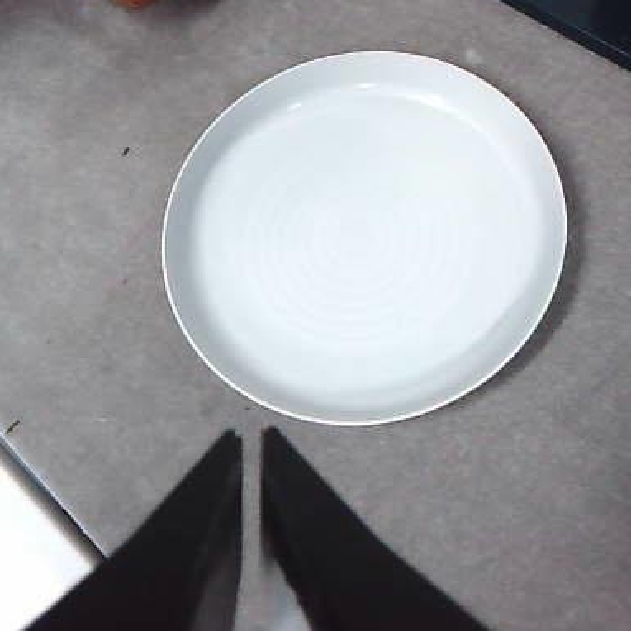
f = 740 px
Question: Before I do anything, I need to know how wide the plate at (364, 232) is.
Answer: 7.3 inches.

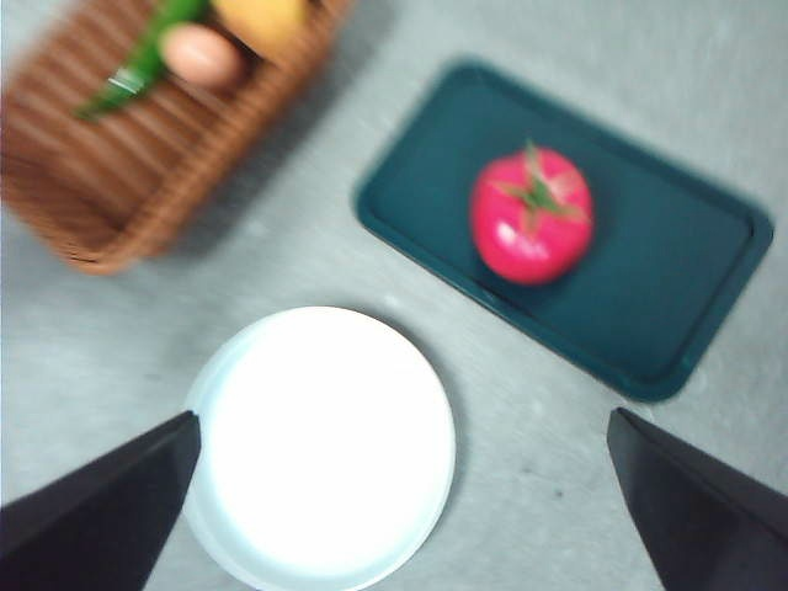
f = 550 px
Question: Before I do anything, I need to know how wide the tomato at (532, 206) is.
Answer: 3.0 inches.

